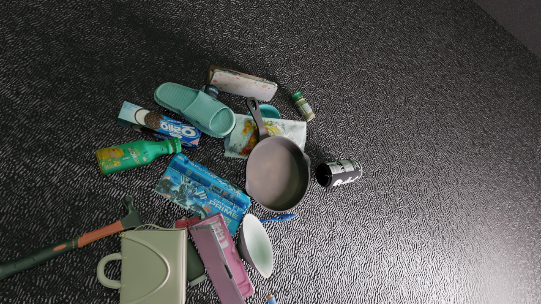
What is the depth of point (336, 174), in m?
1.252
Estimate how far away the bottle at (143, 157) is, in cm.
101.1
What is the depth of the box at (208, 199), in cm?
104.2
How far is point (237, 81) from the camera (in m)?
1.219
